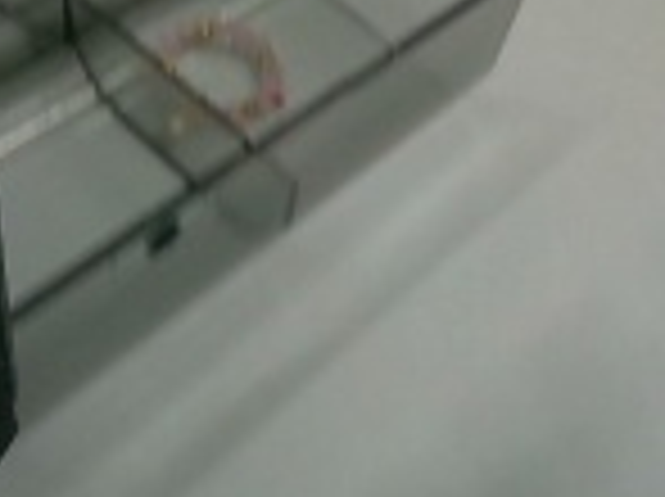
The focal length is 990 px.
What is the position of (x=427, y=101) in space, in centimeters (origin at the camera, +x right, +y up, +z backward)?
(2.0, 3.0, -19.8)

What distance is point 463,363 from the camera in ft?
0.603

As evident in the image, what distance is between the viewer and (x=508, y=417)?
17.9 cm

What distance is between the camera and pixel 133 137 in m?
0.198

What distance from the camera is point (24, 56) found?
0.204 metres

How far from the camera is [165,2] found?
217 mm

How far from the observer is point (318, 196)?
0.193 m

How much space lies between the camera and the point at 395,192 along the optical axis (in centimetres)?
20.3

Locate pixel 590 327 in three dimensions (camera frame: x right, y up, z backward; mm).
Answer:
(51, -15, -191)

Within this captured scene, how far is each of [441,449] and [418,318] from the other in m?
0.026

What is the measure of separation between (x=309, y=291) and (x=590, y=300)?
0.184ft

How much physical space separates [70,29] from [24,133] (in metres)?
0.022

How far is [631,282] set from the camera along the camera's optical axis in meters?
0.198

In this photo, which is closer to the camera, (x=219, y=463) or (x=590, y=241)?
(x=219, y=463)

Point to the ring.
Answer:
[223,70]

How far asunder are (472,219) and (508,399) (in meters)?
0.040

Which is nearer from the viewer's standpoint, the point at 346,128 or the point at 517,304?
the point at 346,128
